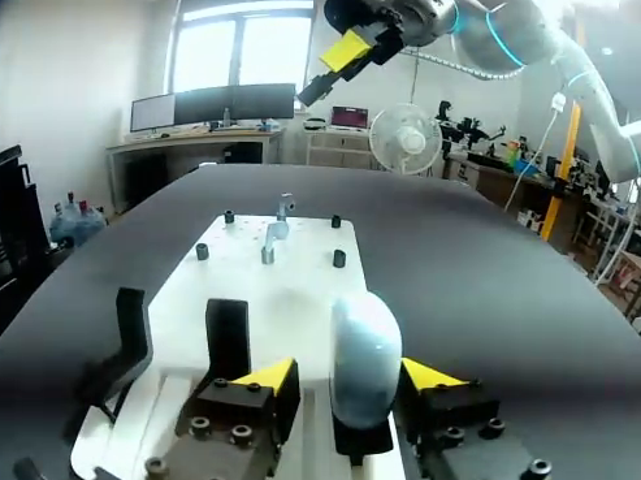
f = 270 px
- How far off is the point at (476, 232) from the point at (229, 57) in cm? Leave out the unit.
= 293.5
- What's the depth of the point at (355, 320) in this frame in cm? Leave out the unit.
= 8.0
- Estimate the real-world distance between the point at (471, 93) and the point at (355, 320). Use cm. Leave out the unit.
= 299.6
- If I drew a straight line from the point at (254, 316) to the point at (164, 156), how long would it be in cm? Leave out the unit.
= 295.2
- Depth to the point at (206, 398), please. Use cm. Leave out the unit.
= 6.8
